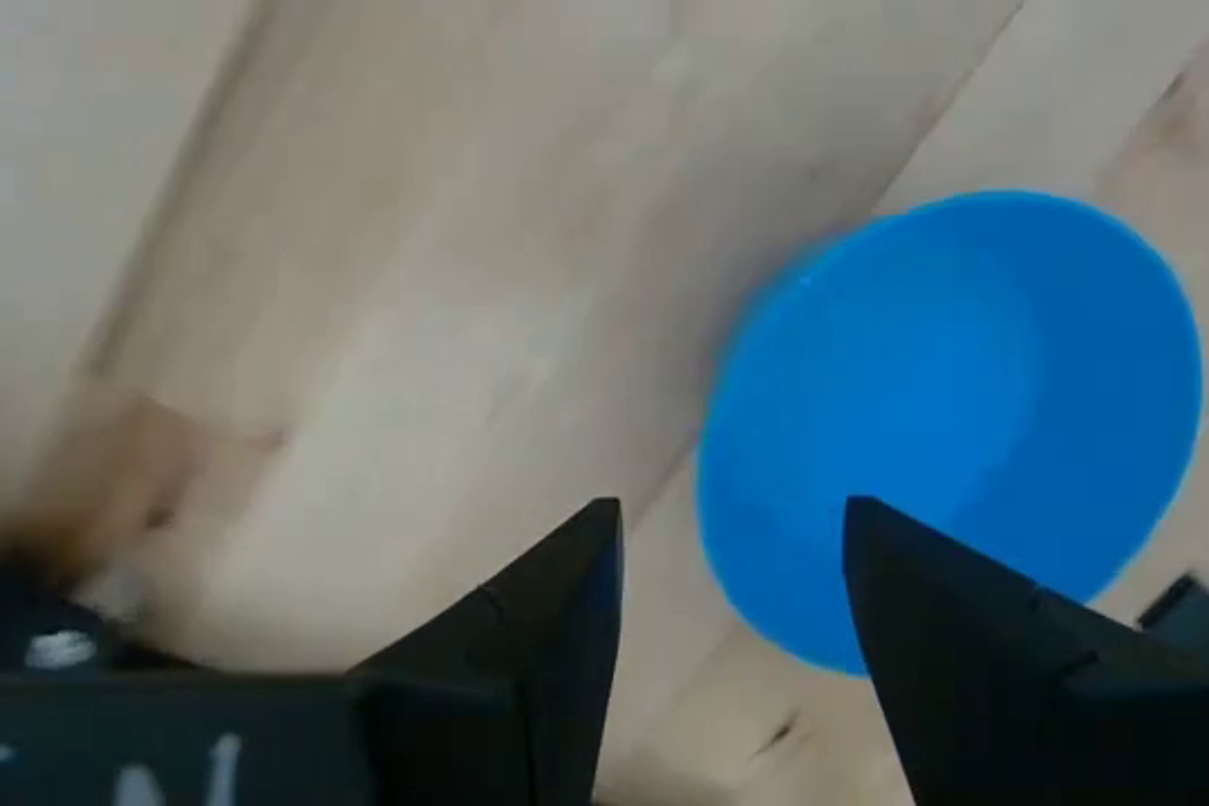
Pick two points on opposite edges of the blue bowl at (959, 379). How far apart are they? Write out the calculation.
Physical size ~ 12.1 cm
Edge pixels: (699, 501), (1196, 341)
Size in the image = sqrt((1196 - 699)**2 + (501 - 341)**2) = 522 px
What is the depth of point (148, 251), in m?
0.162
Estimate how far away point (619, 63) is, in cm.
16.4
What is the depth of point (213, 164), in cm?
15.7
